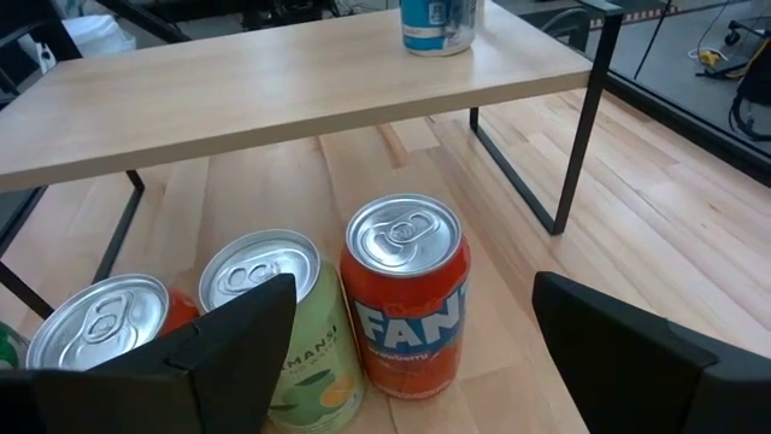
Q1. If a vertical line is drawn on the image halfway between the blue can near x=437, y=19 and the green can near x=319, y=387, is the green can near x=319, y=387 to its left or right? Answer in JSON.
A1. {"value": "left"}

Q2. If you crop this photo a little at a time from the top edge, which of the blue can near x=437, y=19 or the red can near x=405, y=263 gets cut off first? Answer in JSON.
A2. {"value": "the blue can"}

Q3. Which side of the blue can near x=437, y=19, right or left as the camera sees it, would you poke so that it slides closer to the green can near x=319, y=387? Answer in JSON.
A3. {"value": "right"}

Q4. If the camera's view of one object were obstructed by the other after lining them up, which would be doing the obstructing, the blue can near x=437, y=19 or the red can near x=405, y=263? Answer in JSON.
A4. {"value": "the red can"}

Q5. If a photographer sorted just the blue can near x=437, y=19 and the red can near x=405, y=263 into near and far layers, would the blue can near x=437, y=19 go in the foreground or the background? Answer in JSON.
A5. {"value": "the background"}

